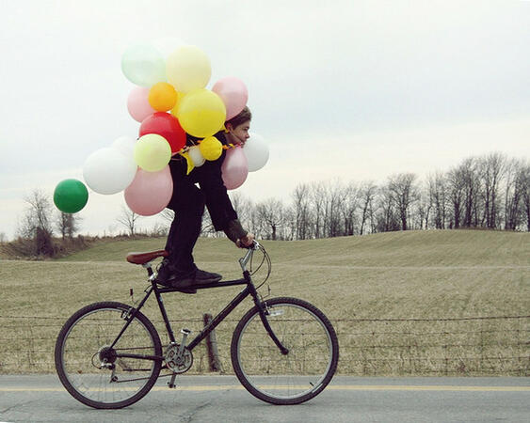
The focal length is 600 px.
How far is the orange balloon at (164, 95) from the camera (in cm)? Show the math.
Edges: (147, 97), (178, 97)
Actual size ≈ 21.5 cm
Apparent size = 178 − 147 = 31 px
Distance from the camera = focal length × actual size ÷ apparent size = 600 × 21.5 ÷ 31 = 416.1 cm
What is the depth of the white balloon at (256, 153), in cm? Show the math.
Edges: (253, 133), (253, 172)
Actual size ≈ 30.5 cm
Apparent size = 172 − 133 = 39 px
Distance from the camera = focal length × actual size ÷ apparent size = 600 × 30.5 ÷ 39 = 469.2 cm
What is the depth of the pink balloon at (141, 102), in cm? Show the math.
Edges: (134, 87), (143, 119)
Actual size ≈ 26.0 cm
Apparent size = √((143 − 134)² + (119 − 87)²) = 33 px
Distance from the camera = focal length × actual size ÷ apparent size = 600 × 26.0 ÷ 33 = 472.7 cm
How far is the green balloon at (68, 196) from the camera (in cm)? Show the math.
Edges: (52, 196), (88, 196)
Actual size ≈ 23.7 cm
Apparent size = 88 − 52 = 36 px
Distance from the camera = focal length × actual size ÷ apparent size = 600 × 23.7 ÷ 36 = 395.0 cm
